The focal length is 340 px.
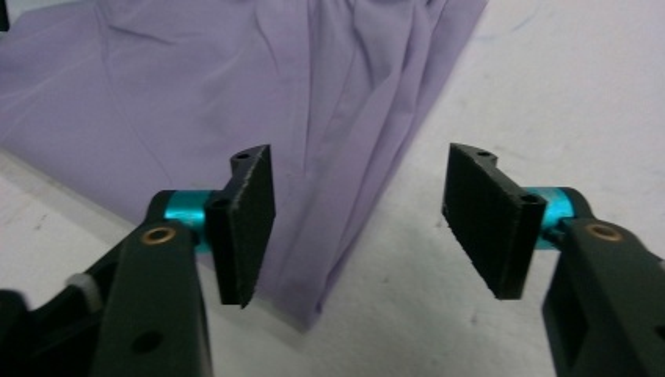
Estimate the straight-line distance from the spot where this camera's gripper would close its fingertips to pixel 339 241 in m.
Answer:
0.015

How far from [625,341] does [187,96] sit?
0.170 metres

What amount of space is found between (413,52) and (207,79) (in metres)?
0.097

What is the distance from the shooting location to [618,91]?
14.8 cm

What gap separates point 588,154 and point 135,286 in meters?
0.156

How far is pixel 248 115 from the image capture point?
0.154 meters

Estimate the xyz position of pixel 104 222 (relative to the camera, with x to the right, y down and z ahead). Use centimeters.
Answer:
(-9.2, 1.3, 13.7)

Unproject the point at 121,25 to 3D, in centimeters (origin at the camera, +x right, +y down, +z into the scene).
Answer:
(-11.1, -8.7, 17.9)

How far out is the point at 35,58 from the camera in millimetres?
176

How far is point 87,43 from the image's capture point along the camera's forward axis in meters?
0.180

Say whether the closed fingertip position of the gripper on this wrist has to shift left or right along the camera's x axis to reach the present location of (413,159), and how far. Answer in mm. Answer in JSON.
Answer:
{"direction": "right", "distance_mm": 24}

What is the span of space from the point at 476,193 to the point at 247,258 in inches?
2.07

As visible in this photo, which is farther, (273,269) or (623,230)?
(273,269)

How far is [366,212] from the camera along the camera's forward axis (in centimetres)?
12.8

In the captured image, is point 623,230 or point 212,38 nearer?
point 623,230

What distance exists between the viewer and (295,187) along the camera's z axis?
0.134m

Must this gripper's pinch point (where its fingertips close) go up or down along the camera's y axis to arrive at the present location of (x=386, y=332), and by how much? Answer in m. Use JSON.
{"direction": "down", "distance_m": 0.036}

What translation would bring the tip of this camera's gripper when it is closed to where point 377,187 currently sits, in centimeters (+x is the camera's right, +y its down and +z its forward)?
(0.9, -0.9, 2.1)

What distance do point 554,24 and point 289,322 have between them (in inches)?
7.69

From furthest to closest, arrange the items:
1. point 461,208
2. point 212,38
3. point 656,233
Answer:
point 212,38
point 656,233
point 461,208

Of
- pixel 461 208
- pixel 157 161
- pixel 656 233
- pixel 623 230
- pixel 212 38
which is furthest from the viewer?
pixel 212 38

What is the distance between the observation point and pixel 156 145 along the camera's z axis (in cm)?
14.9

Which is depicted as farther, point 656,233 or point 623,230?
point 656,233

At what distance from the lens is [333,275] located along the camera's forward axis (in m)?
0.117

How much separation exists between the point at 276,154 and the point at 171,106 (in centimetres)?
5.9

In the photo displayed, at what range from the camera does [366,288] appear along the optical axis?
11.3 centimetres

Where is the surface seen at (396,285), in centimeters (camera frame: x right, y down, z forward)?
(2.2, 3.2, 11.3)
